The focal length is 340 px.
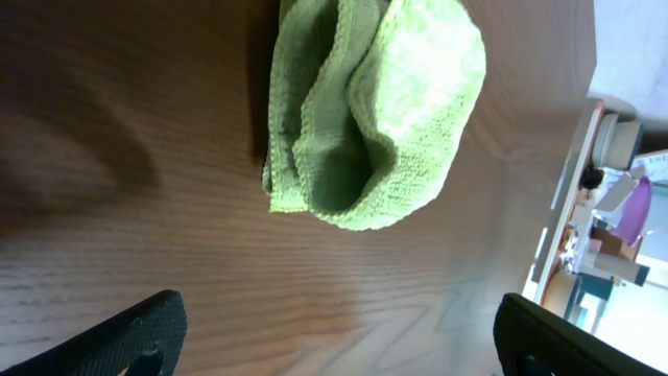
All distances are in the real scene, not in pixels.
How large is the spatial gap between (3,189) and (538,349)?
142 millimetres

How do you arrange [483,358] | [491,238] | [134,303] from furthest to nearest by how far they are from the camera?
[483,358]
[491,238]
[134,303]

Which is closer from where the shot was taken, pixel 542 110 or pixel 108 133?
pixel 108 133

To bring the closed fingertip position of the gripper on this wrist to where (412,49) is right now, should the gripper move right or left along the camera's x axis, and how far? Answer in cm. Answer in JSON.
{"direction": "right", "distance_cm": 3.0}

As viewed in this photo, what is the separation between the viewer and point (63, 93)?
0.096 meters

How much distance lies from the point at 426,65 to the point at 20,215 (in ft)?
0.490

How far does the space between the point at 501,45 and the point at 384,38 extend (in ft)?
0.903

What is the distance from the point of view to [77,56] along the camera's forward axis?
0.316 ft

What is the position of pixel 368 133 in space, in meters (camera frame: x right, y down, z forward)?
(0.012, -0.020, 0.123)

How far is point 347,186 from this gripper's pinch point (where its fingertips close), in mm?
51

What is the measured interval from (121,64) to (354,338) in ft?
0.781

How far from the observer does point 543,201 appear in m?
0.734

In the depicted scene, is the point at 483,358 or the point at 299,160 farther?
the point at 483,358

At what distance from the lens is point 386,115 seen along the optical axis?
0.140 m

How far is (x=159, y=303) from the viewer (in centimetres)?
8.5

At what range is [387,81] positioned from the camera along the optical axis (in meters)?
0.128

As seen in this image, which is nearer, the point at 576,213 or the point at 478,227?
the point at 478,227

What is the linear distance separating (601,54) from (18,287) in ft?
3.525

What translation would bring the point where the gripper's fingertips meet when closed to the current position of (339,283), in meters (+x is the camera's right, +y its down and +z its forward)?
(0.003, 0.030, 0.134)

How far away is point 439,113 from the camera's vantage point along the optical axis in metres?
0.176

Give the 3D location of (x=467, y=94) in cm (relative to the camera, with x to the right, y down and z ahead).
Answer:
(7.3, -5.2, 18.8)

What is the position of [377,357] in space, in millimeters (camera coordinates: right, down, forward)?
(37, 153, 306)

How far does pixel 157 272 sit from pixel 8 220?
0.049 meters

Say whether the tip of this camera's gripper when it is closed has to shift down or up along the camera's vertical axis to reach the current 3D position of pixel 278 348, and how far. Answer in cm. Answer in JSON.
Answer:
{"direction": "down", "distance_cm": 6.0}

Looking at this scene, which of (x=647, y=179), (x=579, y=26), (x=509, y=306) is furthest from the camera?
(x=647, y=179)

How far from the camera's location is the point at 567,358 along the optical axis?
0.064 metres

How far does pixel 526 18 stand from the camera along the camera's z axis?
36.1 centimetres
